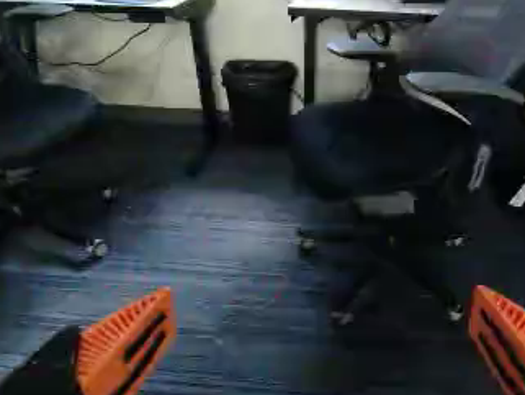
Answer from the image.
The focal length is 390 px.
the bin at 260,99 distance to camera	1.977 meters
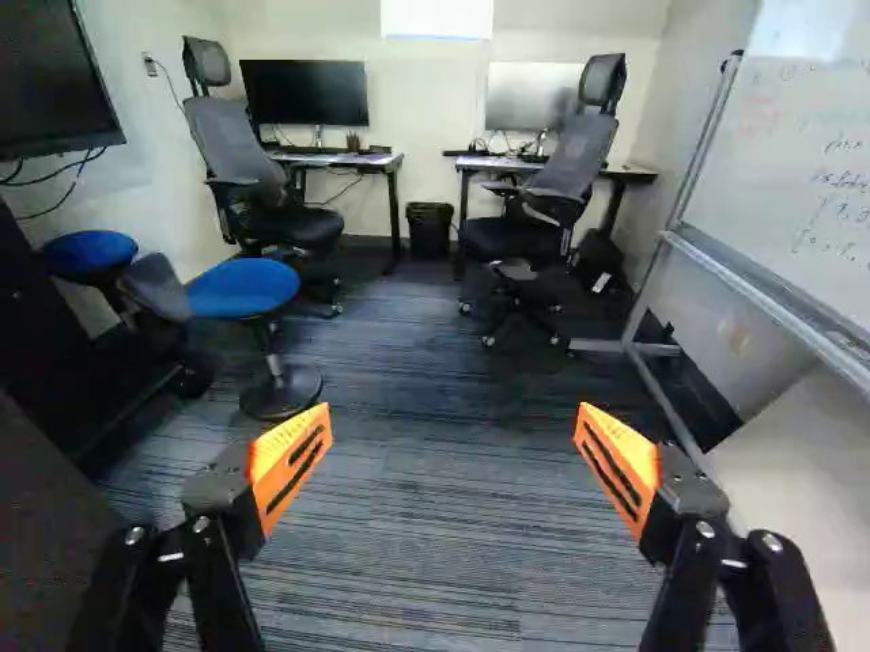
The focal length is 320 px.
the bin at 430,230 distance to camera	2.528 meters
